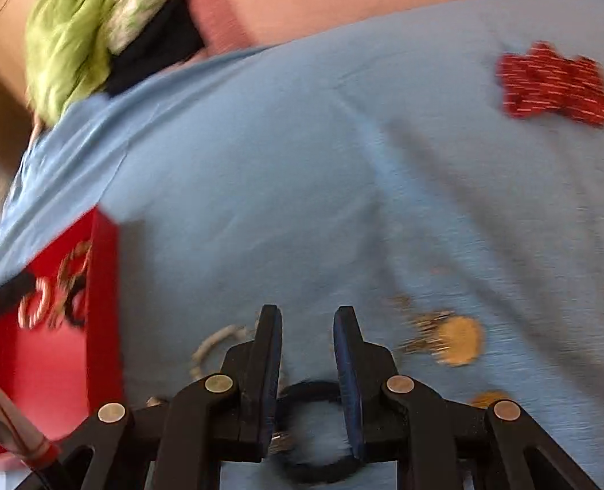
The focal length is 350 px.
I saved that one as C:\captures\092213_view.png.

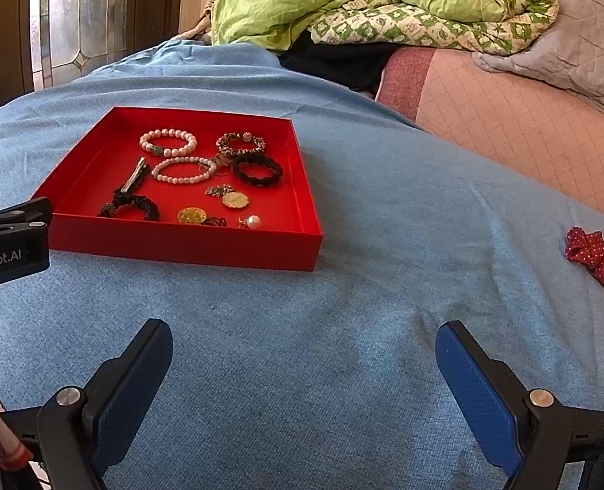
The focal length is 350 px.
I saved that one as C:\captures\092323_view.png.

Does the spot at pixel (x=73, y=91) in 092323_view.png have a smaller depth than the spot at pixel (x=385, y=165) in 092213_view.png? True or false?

false

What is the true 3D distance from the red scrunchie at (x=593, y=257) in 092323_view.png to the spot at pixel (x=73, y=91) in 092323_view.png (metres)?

0.813

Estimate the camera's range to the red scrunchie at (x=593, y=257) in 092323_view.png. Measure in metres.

0.310

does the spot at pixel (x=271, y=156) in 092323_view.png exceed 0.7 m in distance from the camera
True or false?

false

